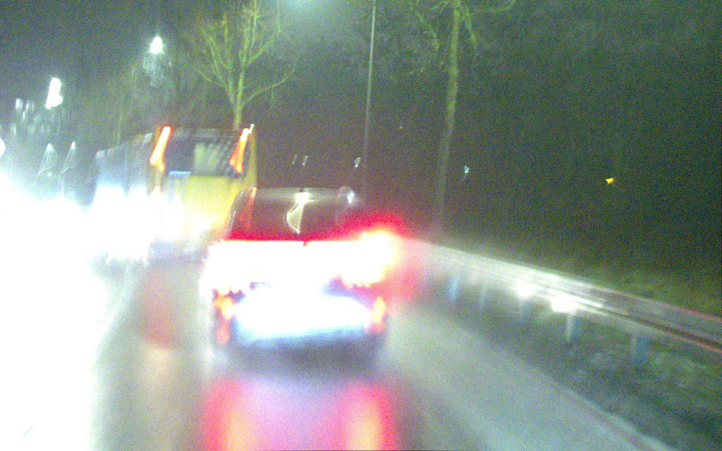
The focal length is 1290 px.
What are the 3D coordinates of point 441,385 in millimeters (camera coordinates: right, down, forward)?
(701, 1387, 10900)

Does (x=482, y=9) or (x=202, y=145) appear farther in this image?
(x=202, y=145)

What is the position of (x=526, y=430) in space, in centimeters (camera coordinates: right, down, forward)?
(112, 139, 859)

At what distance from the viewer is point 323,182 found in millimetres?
11470

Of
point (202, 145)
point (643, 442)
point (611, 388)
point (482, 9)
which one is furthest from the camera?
point (202, 145)

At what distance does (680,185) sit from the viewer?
1804 inches

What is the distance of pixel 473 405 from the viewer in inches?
381

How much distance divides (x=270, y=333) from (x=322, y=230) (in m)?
1.02

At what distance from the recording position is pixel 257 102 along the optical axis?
46714 millimetres

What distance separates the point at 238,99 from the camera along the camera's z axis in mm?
46425

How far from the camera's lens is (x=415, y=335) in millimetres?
11563

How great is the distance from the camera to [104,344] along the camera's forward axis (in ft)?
44.5

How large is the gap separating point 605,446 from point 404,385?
10.2 feet

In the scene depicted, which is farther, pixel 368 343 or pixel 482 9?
pixel 482 9

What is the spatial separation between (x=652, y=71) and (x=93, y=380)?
1472 inches

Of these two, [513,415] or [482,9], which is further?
[482,9]

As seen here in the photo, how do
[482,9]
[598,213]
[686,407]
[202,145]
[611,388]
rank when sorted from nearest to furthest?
[686,407] → [611,388] → [482,9] → [202,145] → [598,213]

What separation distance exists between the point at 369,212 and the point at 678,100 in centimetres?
3687

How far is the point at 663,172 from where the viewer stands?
46201 mm

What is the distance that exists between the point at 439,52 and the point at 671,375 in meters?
13.4

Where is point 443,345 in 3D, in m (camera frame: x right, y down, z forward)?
(0.90, 1.31, 13.64)

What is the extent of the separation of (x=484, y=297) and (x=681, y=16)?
98.1 ft

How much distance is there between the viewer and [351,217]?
1155 cm
